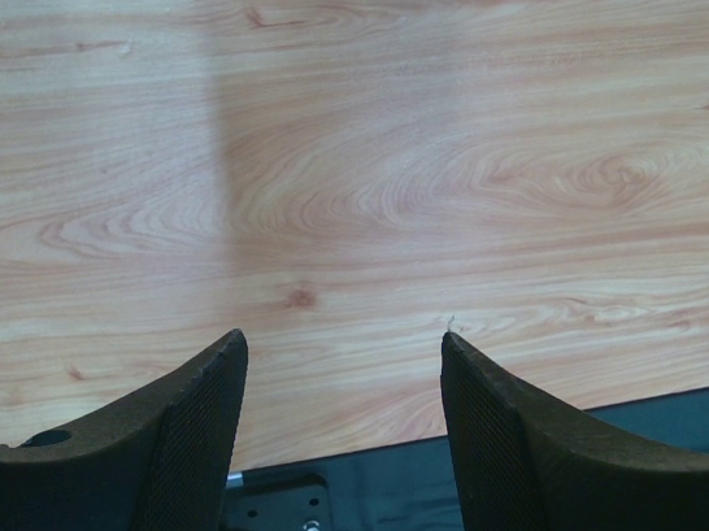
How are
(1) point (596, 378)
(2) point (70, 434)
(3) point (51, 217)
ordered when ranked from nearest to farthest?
(2) point (70, 434), (3) point (51, 217), (1) point (596, 378)

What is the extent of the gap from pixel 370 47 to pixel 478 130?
2.76 inches

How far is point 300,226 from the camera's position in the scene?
10.51 inches

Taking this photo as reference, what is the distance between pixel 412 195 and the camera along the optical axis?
27.2 cm

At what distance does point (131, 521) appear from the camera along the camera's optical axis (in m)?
0.068

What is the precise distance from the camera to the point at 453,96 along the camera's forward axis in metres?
0.257

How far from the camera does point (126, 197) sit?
24.5 cm

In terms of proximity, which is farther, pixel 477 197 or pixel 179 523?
pixel 477 197

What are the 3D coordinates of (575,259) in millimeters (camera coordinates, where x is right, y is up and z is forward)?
(133, 4, 306)

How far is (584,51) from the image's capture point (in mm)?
261

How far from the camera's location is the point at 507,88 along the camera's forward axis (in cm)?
26.1

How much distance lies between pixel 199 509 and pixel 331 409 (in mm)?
220

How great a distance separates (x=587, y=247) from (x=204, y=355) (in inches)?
10.08

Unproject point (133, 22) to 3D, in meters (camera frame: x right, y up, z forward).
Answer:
(-0.096, 0.105, 0.219)

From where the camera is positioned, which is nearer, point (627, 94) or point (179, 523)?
point (179, 523)

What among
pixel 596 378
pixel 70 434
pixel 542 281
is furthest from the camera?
pixel 596 378

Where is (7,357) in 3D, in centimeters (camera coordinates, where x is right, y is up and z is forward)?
(-18.5, -4.9, 26.3)

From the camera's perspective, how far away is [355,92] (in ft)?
0.811

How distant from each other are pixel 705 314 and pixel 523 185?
17.5cm

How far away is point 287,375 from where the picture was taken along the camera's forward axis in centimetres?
29.9

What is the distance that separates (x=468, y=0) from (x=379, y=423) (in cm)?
24.6

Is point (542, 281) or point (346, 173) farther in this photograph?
point (542, 281)

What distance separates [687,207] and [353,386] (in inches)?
9.06
